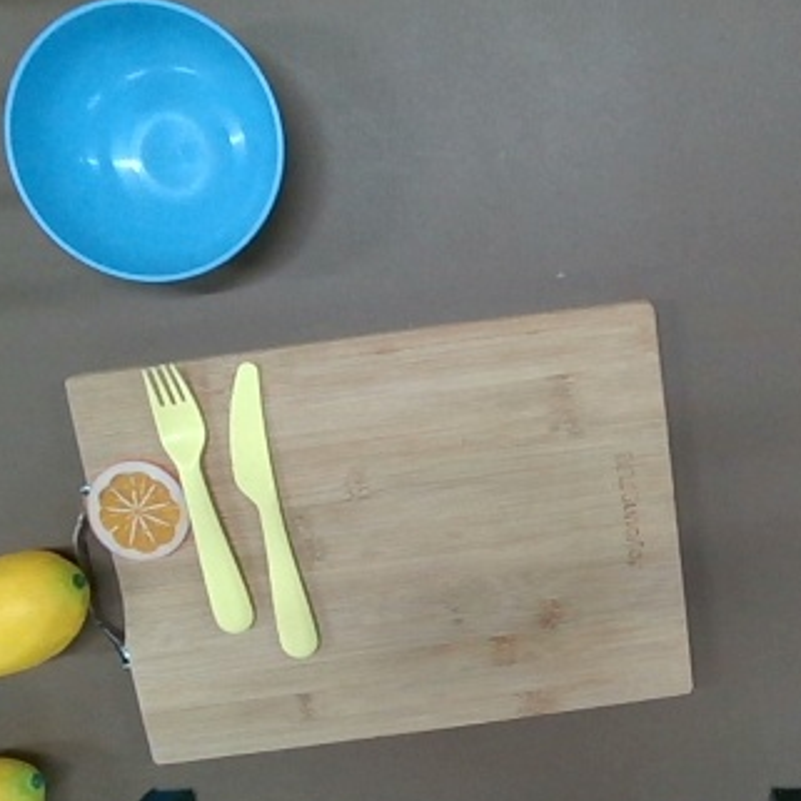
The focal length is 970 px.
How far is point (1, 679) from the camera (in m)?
0.58
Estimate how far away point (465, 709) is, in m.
0.58
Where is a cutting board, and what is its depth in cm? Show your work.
Pixel: (467, 537)
Edges: (93, 573), (674, 498)
Size in pixels = √((674 − 93)² + (573 − 498)²) = 586 px
Real size ≈ 34.3 cm
Depth = focal length × real size ÷ size in pixels = 970 × 34.3 ÷ 586 = 56.8 cm
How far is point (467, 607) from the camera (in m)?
0.57
